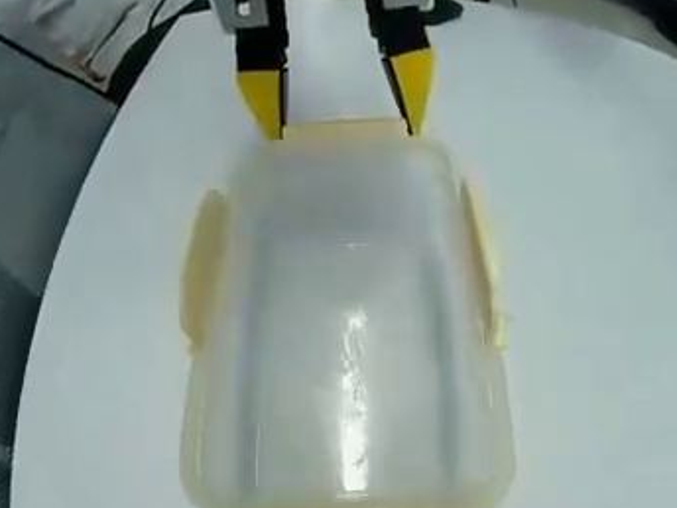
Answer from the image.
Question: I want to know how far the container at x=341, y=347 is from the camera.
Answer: 19 cm.

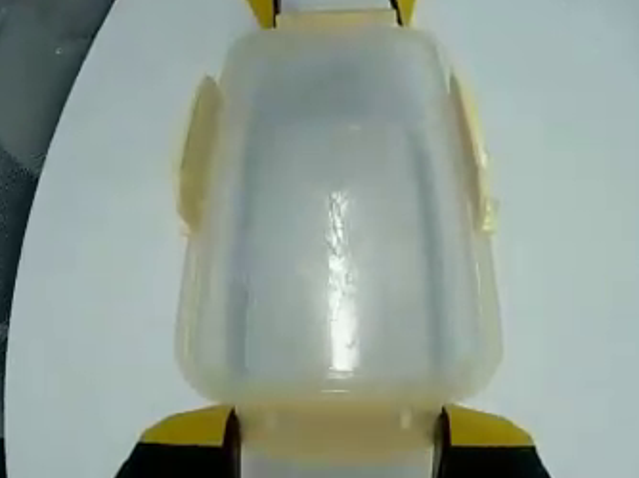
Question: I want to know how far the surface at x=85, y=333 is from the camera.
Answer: 20 cm.

